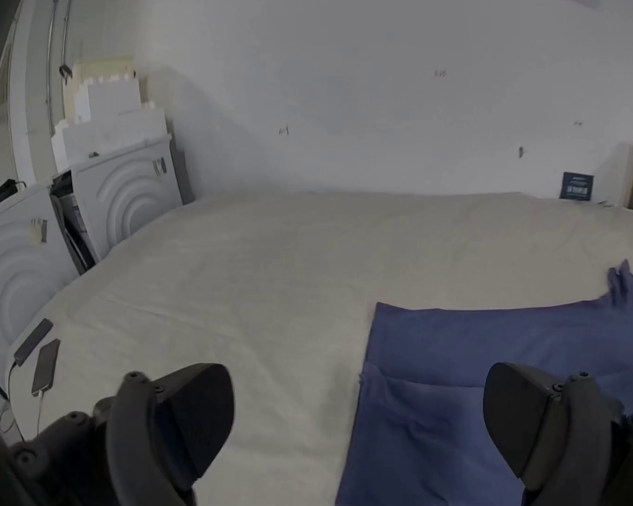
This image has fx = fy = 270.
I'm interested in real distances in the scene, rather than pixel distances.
Question: How far is it from the point at (316, 457) over to the point at (469, 278)?
Answer: 15.6 inches

Question: Which one is less deep in the scene, the point at (312, 177) or the point at (469, 278)?
Answer: the point at (469, 278)

Question: What's the range from the camera to the point at (221, 121)?
Answer: 44.2 inches

Question: Give an estimate of the distance between the point at (490, 278) and the point at (221, 121).
Answer: 49.3 inches

Question: Which is closer to the camera if you compare the point at (379, 369) and the point at (490, 278)?
Answer: the point at (379, 369)

Question: Say the depth of the point at (316, 457).
Answer: 9.0 inches

